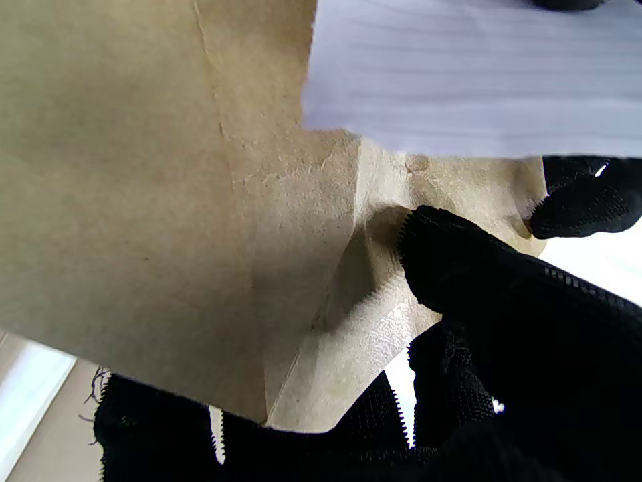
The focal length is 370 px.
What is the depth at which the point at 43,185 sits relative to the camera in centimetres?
6.8

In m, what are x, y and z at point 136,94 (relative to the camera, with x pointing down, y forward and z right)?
(-0.028, 0.073, -0.035)

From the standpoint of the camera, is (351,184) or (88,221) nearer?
(88,221)

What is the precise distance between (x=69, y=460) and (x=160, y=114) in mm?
475

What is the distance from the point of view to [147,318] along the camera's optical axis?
0.072 m

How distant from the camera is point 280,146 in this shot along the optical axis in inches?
3.25

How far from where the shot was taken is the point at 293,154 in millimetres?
84

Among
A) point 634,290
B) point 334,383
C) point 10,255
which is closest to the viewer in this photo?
point 10,255

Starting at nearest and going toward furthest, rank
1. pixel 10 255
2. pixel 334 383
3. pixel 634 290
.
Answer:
pixel 10 255, pixel 334 383, pixel 634 290

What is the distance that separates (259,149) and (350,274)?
1.44 inches

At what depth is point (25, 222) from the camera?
66 millimetres

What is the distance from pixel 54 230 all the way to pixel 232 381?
1.68 inches

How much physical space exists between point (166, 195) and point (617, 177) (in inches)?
5.23

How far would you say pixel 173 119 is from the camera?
0.075 m

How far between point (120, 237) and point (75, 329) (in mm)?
17

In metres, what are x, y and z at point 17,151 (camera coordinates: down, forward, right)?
(-0.015, 0.067, -0.052)

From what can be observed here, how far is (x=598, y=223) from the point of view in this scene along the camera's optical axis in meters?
0.114

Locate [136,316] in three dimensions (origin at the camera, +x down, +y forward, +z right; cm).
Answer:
(1.4, 7.2, -3.4)

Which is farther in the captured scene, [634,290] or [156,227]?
[634,290]

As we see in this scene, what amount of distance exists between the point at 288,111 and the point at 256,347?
0.171ft

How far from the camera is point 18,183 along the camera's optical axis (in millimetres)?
67

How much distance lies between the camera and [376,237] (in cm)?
9.8

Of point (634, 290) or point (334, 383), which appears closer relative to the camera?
point (334, 383)
